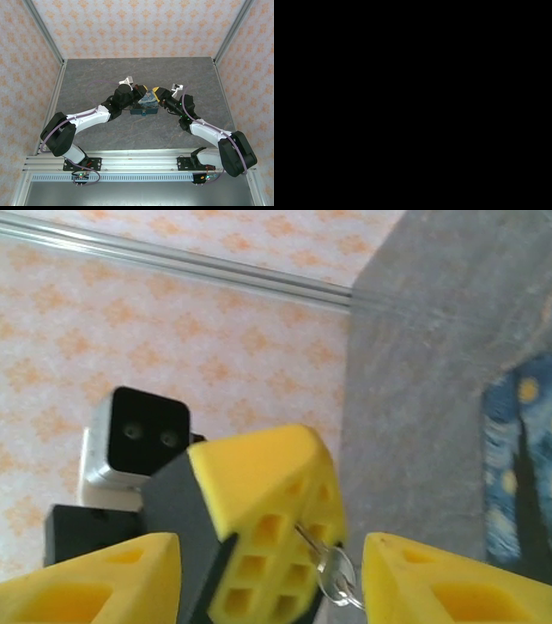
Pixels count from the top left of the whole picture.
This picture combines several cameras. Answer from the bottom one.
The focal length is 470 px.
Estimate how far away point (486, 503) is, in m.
0.250
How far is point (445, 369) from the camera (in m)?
0.466
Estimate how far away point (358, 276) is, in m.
0.850
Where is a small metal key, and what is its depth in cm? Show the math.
Location: (332, 573)
Opposite edges: (318, 572), (349, 559)
Span in pixels = √((349 - 318)² + (572 - 559)²) = 34 px
True span ≈ 1.1 cm
Distance from the camera = focal length · true span / span in pixels = 470 · 1.1 / 34 = 15.2 cm
